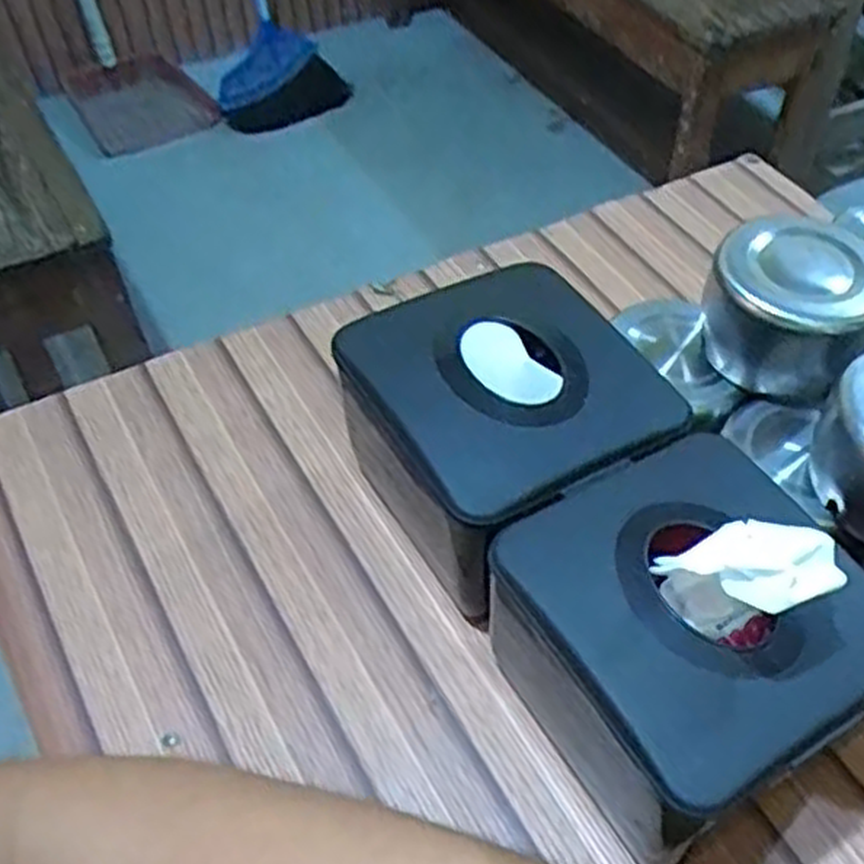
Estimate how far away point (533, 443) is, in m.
0.366
